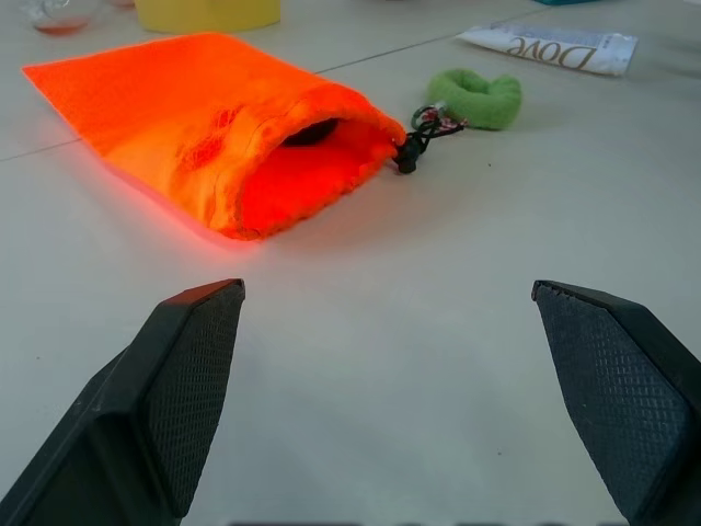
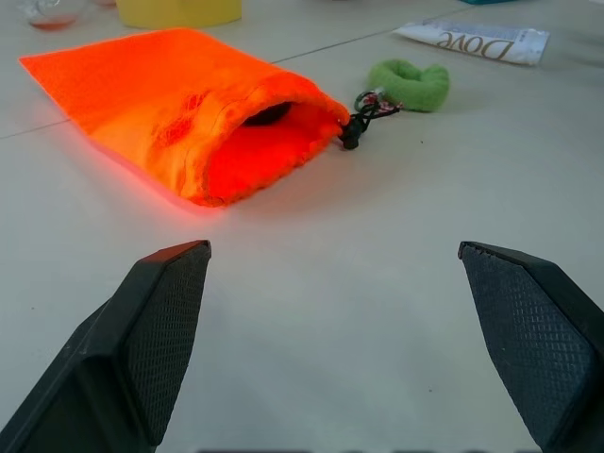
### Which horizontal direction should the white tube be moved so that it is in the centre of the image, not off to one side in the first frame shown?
left

